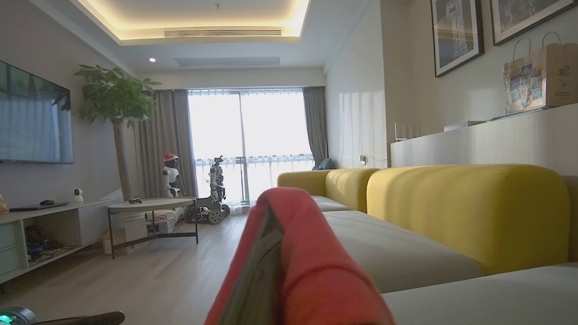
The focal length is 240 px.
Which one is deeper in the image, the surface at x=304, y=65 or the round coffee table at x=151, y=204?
I'd go with the surface at x=304, y=65.
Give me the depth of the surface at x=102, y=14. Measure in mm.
About 2800 millimetres from the camera.
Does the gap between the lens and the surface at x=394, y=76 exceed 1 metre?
Yep
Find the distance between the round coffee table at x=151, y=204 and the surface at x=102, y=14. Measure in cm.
approx 243.4 centimetres
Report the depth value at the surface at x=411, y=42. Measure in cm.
Depth: 223.7 centimetres.
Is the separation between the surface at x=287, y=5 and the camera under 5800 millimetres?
Yep
